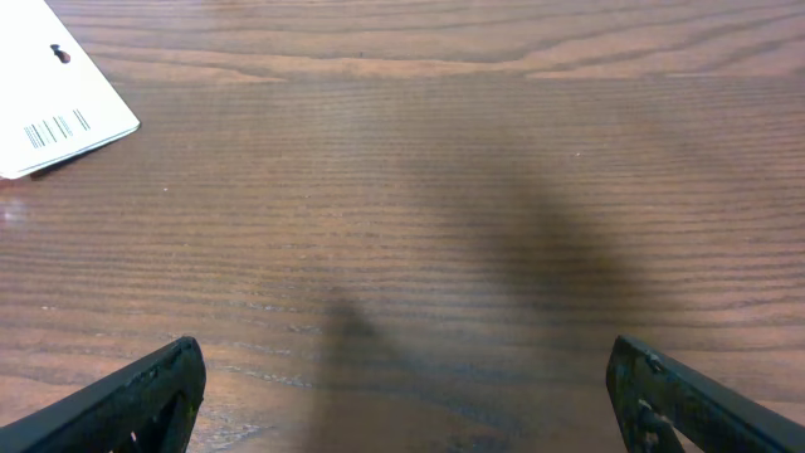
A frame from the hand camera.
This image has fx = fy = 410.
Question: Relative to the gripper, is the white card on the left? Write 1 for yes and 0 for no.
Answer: 1

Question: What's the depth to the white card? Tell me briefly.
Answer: Estimated at 8.9 inches.

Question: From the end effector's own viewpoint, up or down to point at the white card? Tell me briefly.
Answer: Should be up.

